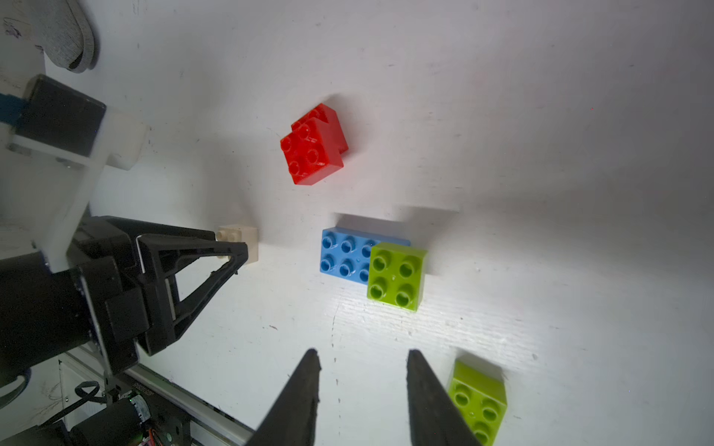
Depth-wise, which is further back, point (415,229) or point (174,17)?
point (174,17)
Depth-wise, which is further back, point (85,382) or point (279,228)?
point (85,382)
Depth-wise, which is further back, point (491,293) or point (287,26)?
point (287,26)
